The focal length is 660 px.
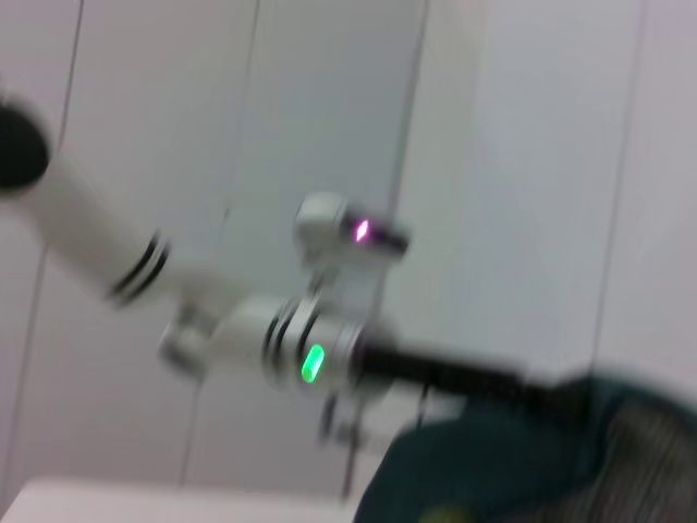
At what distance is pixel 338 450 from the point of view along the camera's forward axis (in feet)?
4.72

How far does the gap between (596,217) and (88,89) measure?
101.3 cm

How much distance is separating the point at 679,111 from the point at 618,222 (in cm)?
12.1

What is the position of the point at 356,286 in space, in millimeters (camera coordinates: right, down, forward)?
(2, 45, 1359)

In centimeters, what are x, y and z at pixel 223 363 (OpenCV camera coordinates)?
(-10.0, 7.6, 50.3)

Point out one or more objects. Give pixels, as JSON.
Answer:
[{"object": "blue bag", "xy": [490, 479]}]

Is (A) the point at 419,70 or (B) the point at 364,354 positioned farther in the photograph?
(A) the point at 419,70

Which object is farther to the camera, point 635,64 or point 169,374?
point 169,374

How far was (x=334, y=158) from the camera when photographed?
4.443ft

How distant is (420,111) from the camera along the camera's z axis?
1258 mm

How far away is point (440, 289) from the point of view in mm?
1069

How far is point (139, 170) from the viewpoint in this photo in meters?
1.32

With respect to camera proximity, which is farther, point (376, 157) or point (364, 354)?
point (376, 157)

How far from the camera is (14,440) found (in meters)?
1.38

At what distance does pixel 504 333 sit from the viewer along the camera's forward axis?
858 mm

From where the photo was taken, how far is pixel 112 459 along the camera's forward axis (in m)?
1.40

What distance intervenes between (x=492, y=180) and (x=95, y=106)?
811mm

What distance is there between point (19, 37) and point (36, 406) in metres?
0.74
